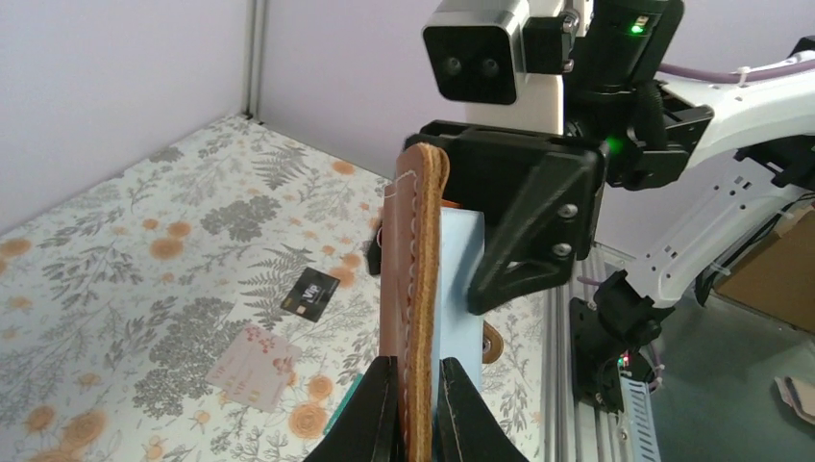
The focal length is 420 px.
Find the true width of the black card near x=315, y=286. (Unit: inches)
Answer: 2.1 in
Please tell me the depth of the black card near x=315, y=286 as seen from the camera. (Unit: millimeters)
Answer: 584 mm
